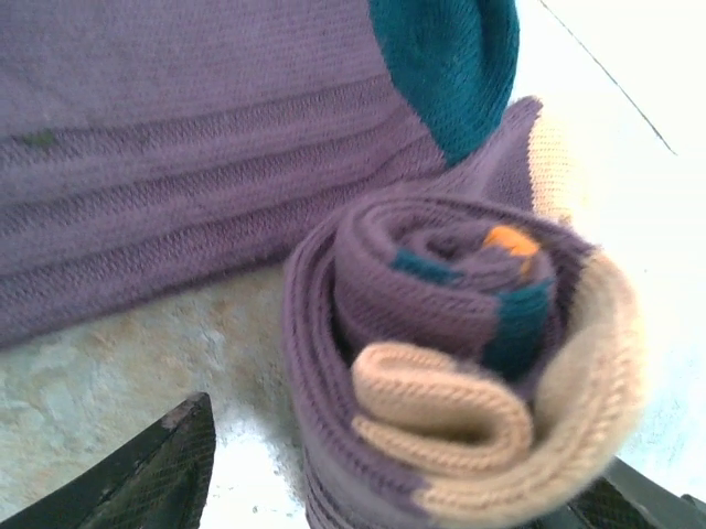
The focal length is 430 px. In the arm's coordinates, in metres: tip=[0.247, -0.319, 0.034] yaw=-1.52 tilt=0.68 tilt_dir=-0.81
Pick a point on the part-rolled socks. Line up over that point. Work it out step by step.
Part-rolled socks: pixel (199, 143)
Spot straight below the gripper: (305, 381)
Error right in the image ≈ -0.027 m
Error up in the image ≈ 0.062 m
Image right, in the arm's axes = (cos(yaw), sin(yaw)) = (cos(-1.52), sin(-1.52)) = (0.051, -0.999)
Image up, in the arm's axes = (-sin(yaw), cos(yaw)) = (0.999, 0.051)
Move = error right × image right + error up × image up = -0.027 × (0.051, -0.999) + 0.062 × (0.999, 0.051) = (0.061, 0.030) m
Goal = tip + move = (0.247, -0.319) + (0.061, 0.030) = (0.308, -0.289) m
Length of the move = √(0.061² + 0.030²) = 0.068 m
Lined up already (within 0.02 m)? 0.068 ≥ 0.02, so no
